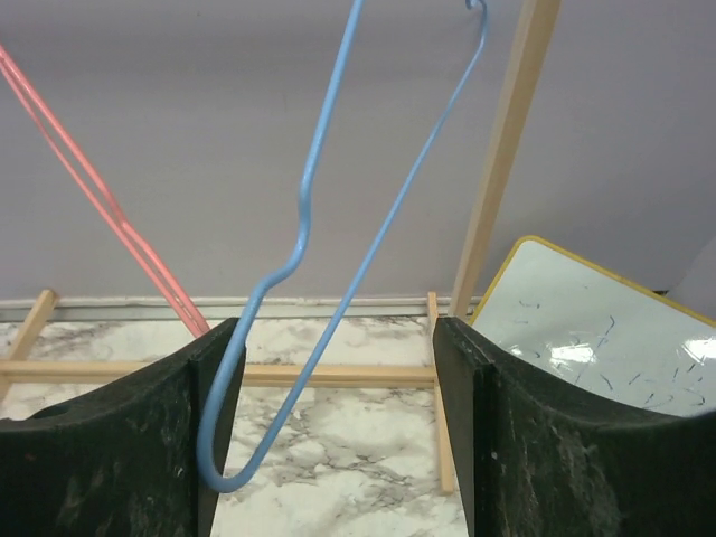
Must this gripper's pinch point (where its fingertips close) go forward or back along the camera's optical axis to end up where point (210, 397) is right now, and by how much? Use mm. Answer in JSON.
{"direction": "back", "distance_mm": 38}

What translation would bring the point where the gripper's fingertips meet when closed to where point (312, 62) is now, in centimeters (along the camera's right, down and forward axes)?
(-3.6, -20.5, 24.3)

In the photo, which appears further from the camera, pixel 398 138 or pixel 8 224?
pixel 8 224

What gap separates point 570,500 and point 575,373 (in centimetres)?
50.9

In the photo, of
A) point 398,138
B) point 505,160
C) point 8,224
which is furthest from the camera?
point 8,224

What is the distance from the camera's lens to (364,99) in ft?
1.38

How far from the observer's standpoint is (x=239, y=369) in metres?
0.14

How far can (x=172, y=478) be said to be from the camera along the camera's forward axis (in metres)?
0.09

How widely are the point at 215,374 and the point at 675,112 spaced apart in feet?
1.65

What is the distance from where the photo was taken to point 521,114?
25.3 centimetres

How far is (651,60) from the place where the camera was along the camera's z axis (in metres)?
0.39

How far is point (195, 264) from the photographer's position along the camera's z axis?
2.059 ft

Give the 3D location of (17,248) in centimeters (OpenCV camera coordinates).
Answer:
(-47.5, -3.0, 60.3)

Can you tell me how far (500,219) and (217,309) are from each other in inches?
17.02

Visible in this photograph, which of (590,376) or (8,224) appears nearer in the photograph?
(590,376)

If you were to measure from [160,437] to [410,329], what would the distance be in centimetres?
56.9

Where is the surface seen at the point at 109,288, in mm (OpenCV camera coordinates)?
(-387, 27, 674)

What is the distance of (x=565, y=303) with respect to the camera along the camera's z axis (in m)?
0.53

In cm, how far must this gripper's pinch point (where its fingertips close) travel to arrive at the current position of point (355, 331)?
49.6

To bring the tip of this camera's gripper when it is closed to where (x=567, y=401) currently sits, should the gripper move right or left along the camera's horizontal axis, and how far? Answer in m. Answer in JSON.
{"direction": "right", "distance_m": 0.044}

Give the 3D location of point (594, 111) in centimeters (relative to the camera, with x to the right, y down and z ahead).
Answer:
(23.0, -15.7, 42.9)

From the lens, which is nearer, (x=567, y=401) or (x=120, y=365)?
(x=567, y=401)

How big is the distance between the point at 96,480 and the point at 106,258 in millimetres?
644

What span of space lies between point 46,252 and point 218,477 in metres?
0.64

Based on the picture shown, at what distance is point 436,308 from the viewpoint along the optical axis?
64.1 centimetres

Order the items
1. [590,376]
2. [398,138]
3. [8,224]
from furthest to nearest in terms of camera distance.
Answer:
1. [8,224]
2. [590,376]
3. [398,138]

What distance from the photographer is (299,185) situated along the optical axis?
0.51m
